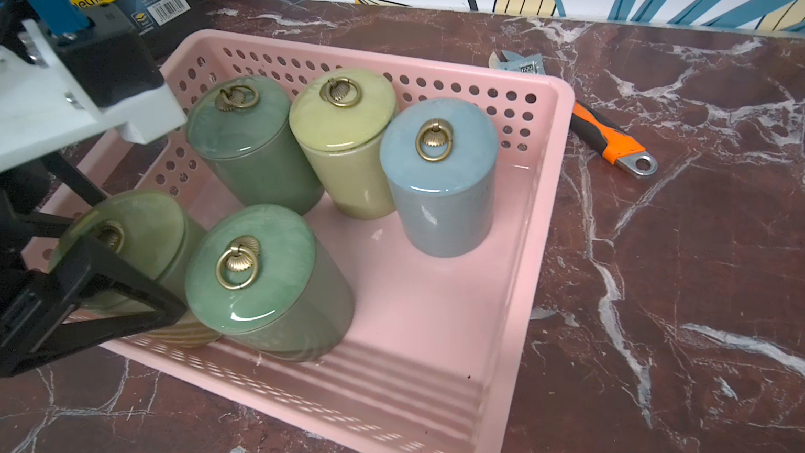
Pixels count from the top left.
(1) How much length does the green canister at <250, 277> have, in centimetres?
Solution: 10.8cm.
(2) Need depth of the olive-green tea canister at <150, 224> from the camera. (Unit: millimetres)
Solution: 217mm.
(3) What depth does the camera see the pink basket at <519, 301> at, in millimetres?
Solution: 191mm.
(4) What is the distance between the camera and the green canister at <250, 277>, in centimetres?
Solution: 19.6cm.
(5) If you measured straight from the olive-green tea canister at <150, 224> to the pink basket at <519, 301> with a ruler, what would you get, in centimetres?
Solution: 22.7cm.
